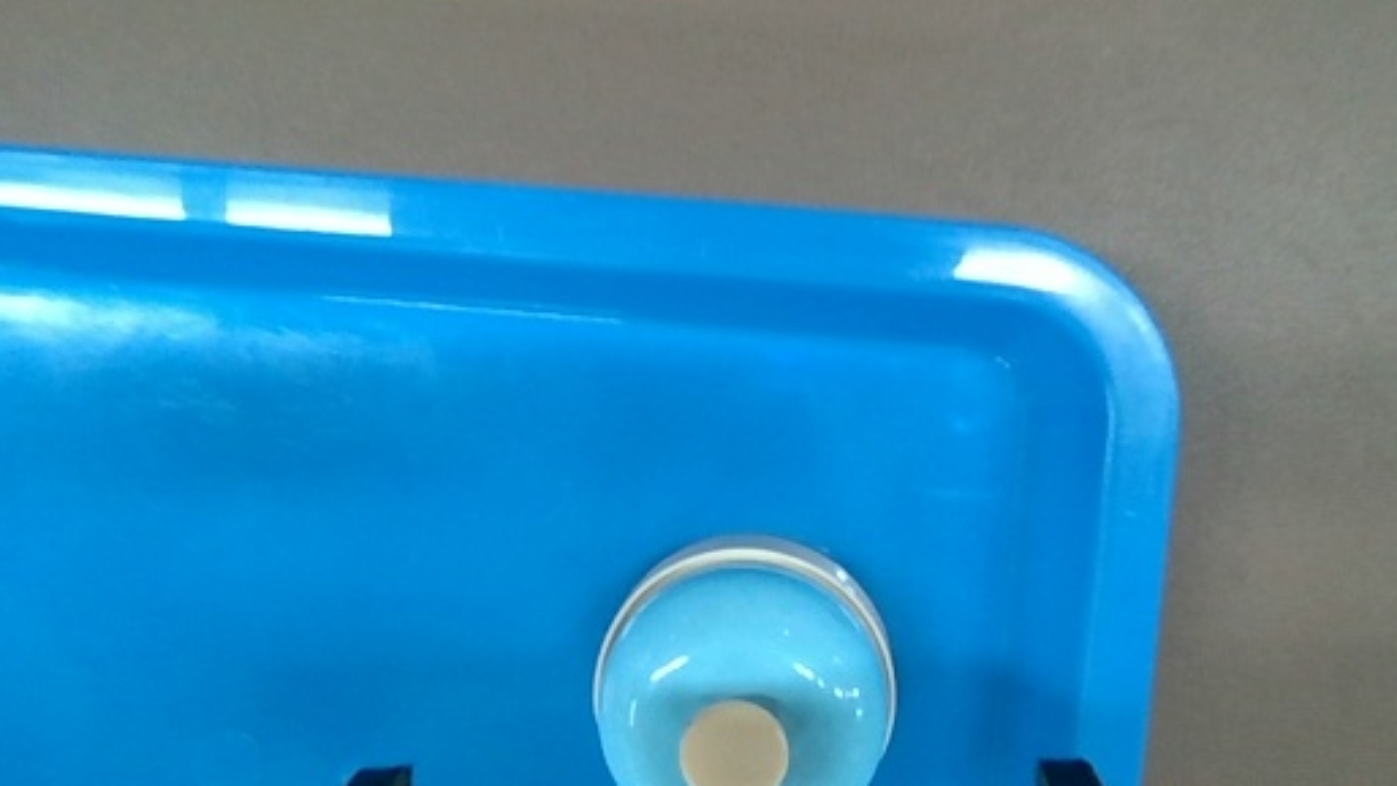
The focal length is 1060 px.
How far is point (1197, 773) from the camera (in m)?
0.235
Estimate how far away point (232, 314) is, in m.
0.232
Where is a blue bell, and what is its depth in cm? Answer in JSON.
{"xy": [746, 735], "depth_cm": 19.4}
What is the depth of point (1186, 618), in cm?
23.3
